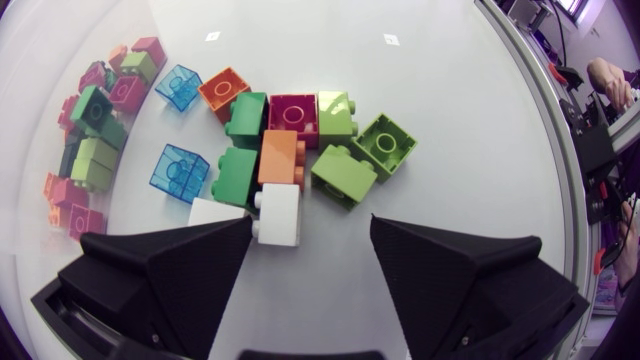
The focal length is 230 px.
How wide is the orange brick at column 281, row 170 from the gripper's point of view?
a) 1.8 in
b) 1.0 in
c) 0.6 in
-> b) 1.0 in
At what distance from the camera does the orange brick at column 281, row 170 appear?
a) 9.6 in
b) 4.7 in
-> b) 4.7 in
